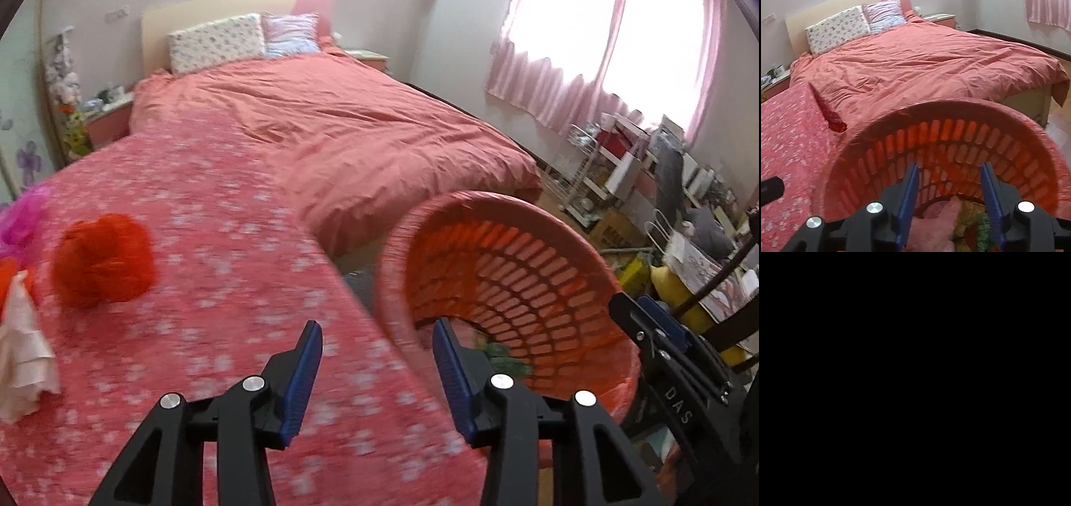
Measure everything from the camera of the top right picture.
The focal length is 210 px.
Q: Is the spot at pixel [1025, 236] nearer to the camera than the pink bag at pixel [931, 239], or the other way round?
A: the spot at pixel [1025, 236]
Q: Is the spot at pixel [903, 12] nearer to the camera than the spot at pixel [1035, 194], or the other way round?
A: the spot at pixel [1035, 194]
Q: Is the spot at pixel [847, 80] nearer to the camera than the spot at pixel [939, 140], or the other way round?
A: the spot at pixel [939, 140]
